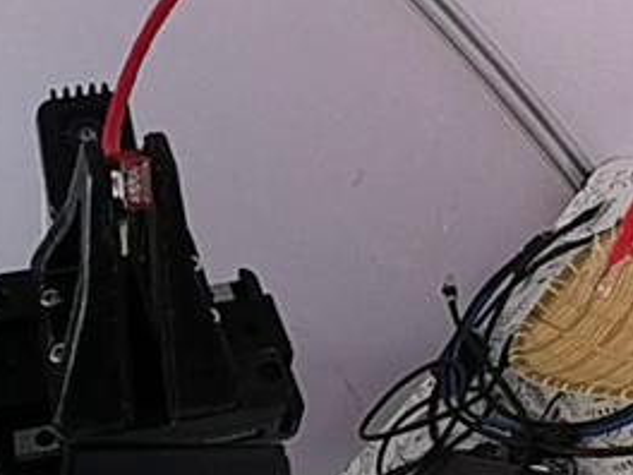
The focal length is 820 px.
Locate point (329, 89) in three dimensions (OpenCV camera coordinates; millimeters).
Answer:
(15, -151, 835)

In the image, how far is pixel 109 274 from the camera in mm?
199

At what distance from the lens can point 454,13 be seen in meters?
0.86

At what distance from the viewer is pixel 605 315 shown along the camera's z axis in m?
0.63

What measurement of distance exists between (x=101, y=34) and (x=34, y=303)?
0.57 m

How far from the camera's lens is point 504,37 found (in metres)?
0.84

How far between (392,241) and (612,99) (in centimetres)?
27.3

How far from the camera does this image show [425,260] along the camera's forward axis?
87.2 centimetres

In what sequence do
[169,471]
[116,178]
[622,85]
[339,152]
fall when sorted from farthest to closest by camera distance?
[339,152]
[622,85]
[116,178]
[169,471]

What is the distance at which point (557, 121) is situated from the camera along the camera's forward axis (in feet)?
2.93

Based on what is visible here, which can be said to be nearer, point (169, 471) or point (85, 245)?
point (169, 471)

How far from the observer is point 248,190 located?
2.667 ft

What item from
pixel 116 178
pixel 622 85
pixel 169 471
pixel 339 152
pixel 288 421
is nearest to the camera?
pixel 169 471

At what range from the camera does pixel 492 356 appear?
2.389 feet

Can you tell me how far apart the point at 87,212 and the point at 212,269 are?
2.019ft

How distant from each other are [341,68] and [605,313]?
14.63 inches

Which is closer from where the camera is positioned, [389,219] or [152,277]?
[152,277]

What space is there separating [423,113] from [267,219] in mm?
205

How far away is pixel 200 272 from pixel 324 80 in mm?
644

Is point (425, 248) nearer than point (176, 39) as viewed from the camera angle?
No

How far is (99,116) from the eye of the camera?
0.30 meters

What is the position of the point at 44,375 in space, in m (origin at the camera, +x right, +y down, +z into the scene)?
(-0.083, 0.042, 0.239)

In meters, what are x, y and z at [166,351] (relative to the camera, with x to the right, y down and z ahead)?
(-0.040, 0.030, 0.213)
